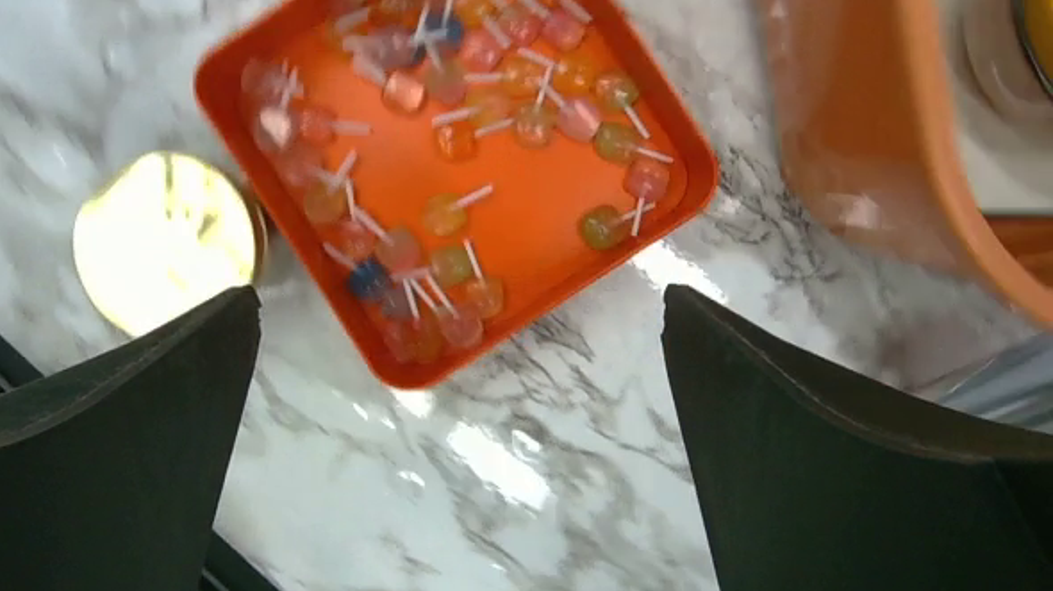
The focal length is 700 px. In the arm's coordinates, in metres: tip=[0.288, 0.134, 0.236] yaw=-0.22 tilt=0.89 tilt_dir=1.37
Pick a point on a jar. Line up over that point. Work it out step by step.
Jar: at (1007, 9)
Where the gripper would land: (486, 257)
Offset right in the picture: about 0.212 m
Offset up in the picture: about 0.101 m
Picture right, in the arm's axes = (cos(yaw), sin(yaw)) = (cos(-0.22), sin(-0.22)) = (0.976, -0.218)
Picture up, in the arm's axes = (-sin(yaw), cos(yaw)) = (0.218, 0.976)
Move = offset right * picture right + offset up * picture up = 0.212 * (0.976, -0.218) + 0.101 * (0.218, 0.976) = (0.229, 0.052) m
New position = tip + move = (0.288, 0.134) + (0.229, 0.052) = (0.517, 0.186) m
Length of the move = sqrt(0.229^2 + 0.052^2) = 0.235 m
Already lined up (within 0.02 m)? 0.235 >= 0.02, so no
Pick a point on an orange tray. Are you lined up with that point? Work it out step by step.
Orange tray: at (523, 229)
Where the gripper would land: (486, 257)
Offset right in the picture: about 0.020 m
Offset up in the picture: about 0.015 m
Picture right, in the arm's axes = (cos(yaw), sin(yaw)) = (cos(-0.22), sin(-0.22)) = (0.976, -0.218)
Picture up, in the arm's axes = (-sin(yaw), cos(yaw)) = (0.218, 0.976)
Move = offset right * picture right + offset up * picture up = 0.020 * (0.976, -0.218) + 0.015 * (0.218, 0.976) = (0.023, 0.010) m
New position = tip + move = (0.288, 0.134) + (0.023, 0.010) = (0.311, 0.144) m
Length of the move = sqrt(0.023^2 + 0.010^2) = 0.025 m
Lined up (within 0.02 m)? 0.025 >= 0.02, so no
